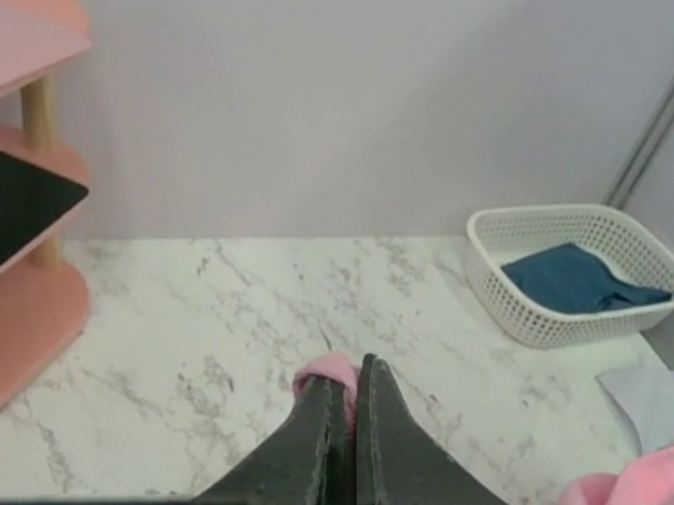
<question>I'd like the distance from the camera to the surface at [491, 323].</question>
<answer>1.007 m</answer>
<question>What's the depth of the surface at [453, 251] in this frame?</question>
<answer>1.122 m</answer>
<question>Range to the surface at [312, 224]?</question>
<answer>1.054 m</answer>
<question>Is the surface at [366, 204] nearer than 3 m to the camera or not? Reply YES or NO.</question>
<answer>YES</answer>
